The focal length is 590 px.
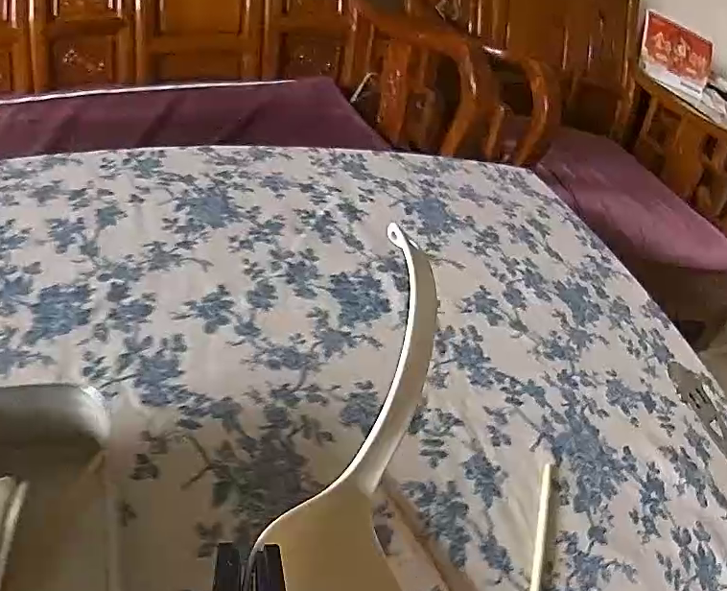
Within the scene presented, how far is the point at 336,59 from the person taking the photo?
1.271 m

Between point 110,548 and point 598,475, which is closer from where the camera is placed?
point 110,548

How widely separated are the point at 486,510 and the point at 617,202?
88.7cm

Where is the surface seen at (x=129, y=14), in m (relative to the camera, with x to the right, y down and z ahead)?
(-0.446, -0.613, 1.074)

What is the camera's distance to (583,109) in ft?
4.916

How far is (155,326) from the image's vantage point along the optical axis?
40.0 centimetres

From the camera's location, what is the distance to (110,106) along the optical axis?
100.2cm

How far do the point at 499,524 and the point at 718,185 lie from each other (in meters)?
1.291

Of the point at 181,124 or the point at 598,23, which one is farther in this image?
the point at 598,23

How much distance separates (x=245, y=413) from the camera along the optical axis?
0.354 m

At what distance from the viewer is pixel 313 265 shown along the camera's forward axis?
1.634 feet

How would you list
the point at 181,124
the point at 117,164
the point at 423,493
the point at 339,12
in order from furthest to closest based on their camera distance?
the point at 339,12 > the point at 181,124 > the point at 117,164 > the point at 423,493

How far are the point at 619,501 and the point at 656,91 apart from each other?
1.404m

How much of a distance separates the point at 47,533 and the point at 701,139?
1535 mm

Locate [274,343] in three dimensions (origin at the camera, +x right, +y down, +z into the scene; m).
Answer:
(-0.062, 0.034, 0.410)

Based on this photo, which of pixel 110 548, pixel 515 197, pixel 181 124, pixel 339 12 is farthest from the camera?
pixel 339 12

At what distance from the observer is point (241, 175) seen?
23.89 inches

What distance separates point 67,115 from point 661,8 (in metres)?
1.625

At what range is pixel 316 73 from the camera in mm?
1275

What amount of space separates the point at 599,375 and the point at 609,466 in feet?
0.325

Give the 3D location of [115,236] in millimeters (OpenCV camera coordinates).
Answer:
(-211, -57, 479)

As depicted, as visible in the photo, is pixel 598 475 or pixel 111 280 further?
pixel 111 280

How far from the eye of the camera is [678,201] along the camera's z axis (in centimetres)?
122.6
